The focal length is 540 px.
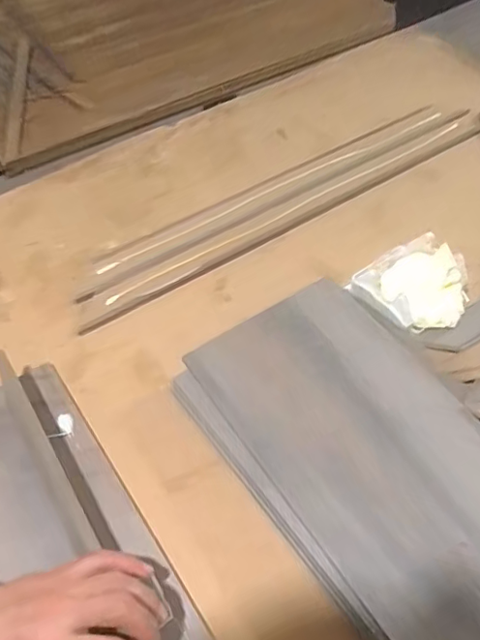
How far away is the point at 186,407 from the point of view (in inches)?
21.15

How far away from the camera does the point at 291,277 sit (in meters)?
0.66

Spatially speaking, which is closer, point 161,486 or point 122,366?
point 161,486

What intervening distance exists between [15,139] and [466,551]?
157.3 centimetres

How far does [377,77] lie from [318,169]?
0.725 ft

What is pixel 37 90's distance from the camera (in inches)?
64.38

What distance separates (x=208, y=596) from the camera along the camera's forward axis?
18.02 inches

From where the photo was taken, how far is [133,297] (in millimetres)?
654

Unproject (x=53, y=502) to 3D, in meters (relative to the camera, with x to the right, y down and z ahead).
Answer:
(-0.173, 0.170, 0.503)

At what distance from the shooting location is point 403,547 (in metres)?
0.44

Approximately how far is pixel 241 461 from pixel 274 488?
41 millimetres

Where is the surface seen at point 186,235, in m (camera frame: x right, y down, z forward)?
(-0.069, -0.109, 0.705)

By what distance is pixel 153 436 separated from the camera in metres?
0.55

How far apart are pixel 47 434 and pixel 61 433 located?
0.50 inches

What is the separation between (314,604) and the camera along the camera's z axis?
0.44 metres

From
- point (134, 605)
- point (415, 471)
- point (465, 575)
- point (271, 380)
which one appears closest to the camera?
point (134, 605)

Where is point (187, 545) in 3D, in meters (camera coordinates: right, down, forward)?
(-0.048, 0.204, 0.484)

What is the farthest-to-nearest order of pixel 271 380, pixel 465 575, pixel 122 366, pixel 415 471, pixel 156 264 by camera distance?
1. pixel 156 264
2. pixel 122 366
3. pixel 271 380
4. pixel 415 471
5. pixel 465 575

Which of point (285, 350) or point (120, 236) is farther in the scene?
point (120, 236)

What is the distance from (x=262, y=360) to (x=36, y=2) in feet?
6.07

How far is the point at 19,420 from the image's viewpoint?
54.7 centimetres

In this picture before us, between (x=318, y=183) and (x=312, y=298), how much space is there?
236 mm

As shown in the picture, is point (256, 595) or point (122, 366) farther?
point (122, 366)
